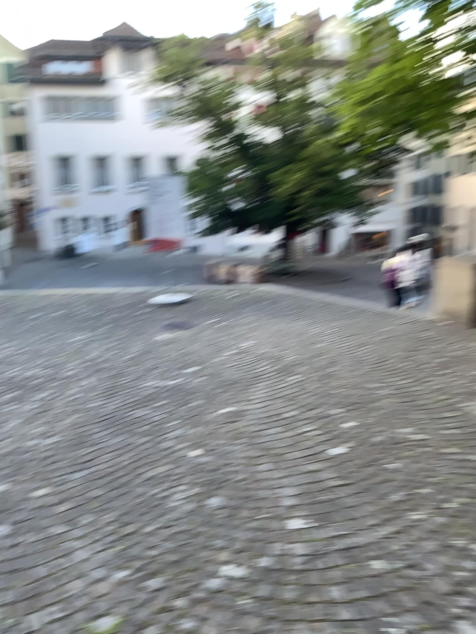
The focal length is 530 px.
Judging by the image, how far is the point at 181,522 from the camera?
7.81 feet

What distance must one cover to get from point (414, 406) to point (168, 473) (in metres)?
1.99

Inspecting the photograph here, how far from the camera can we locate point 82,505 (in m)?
2.58

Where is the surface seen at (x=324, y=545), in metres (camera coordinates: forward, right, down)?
(2.18, 0.36, 0.97)

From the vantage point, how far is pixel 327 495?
2600mm

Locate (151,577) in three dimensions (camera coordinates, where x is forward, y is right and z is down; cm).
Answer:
(199, -32, 101)

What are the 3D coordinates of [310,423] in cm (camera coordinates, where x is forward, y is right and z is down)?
(363, 50, 78)

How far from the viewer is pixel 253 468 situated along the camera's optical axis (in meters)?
2.95

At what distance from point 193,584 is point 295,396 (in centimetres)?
241

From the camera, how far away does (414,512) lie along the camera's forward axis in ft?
7.91

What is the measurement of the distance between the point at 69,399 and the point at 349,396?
2.30 m

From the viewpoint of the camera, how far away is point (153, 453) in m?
3.20

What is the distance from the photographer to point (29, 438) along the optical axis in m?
3.51

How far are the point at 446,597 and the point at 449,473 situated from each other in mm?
1061

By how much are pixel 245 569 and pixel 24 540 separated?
0.99 meters

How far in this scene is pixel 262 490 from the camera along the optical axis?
267 cm

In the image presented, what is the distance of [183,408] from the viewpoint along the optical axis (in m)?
4.01
